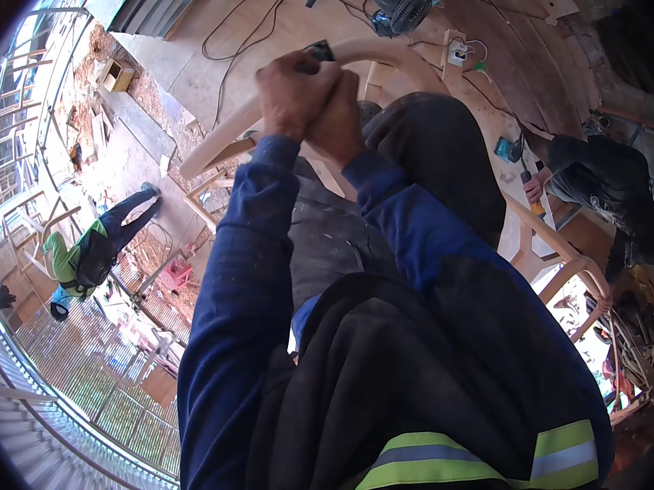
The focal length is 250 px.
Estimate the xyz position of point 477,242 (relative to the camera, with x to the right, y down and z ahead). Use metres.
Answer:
(0.191, -0.003, 0.280)

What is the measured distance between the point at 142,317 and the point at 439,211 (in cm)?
230.6

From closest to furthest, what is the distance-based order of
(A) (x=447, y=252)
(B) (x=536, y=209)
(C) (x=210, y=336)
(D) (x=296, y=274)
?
(C) (x=210, y=336) → (A) (x=447, y=252) → (D) (x=296, y=274) → (B) (x=536, y=209)

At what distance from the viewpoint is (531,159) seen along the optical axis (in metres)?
0.954

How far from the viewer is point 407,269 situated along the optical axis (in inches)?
12.43

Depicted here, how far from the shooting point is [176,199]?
6.850 feet

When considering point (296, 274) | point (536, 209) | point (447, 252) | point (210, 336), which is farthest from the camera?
point (536, 209)

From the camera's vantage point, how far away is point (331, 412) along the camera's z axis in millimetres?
152

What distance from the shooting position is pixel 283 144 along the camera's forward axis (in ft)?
0.856

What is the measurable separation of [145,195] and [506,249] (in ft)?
9.420

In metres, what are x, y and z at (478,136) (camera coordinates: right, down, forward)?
(0.202, -0.147, 0.271)

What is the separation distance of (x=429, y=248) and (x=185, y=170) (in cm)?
48.4

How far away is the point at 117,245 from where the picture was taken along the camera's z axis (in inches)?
54.54

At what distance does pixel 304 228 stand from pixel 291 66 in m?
0.441

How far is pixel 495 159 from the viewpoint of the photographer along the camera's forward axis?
0.997 m

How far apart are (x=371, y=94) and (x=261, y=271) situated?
684 mm

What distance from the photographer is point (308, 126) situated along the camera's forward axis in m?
0.288

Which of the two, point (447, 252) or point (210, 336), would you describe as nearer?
point (210, 336)

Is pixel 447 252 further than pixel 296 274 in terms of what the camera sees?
No

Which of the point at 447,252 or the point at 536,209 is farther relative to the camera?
the point at 536,209

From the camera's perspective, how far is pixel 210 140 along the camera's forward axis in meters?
0.414

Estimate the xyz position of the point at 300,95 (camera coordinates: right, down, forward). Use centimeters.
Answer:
(-3.0, -16.6, 24.1)

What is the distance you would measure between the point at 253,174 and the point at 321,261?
0.323 metres
